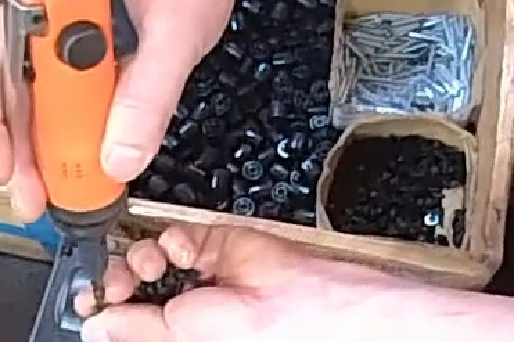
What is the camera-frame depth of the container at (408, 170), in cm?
75.4
